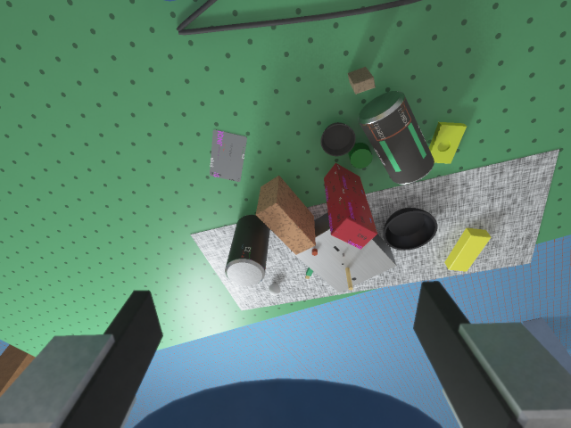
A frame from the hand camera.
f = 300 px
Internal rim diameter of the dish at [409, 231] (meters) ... 0.086
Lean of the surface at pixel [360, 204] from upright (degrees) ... 0
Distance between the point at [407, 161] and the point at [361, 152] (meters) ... 0.070
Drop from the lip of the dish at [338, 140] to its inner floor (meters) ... 0.014
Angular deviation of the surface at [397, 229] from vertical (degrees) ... 89
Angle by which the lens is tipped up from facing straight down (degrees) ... 38
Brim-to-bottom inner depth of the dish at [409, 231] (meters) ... 0.024
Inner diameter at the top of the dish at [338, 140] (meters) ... 0.049
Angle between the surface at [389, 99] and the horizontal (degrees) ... 90
